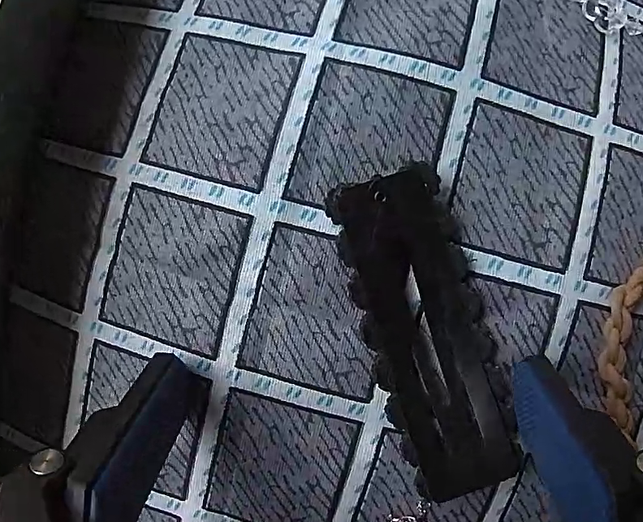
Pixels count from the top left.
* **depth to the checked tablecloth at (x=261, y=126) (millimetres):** 121
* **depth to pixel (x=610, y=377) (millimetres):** 112
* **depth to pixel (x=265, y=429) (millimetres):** 122
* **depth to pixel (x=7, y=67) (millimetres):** 99
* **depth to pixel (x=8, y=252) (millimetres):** 121
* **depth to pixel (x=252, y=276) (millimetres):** 122
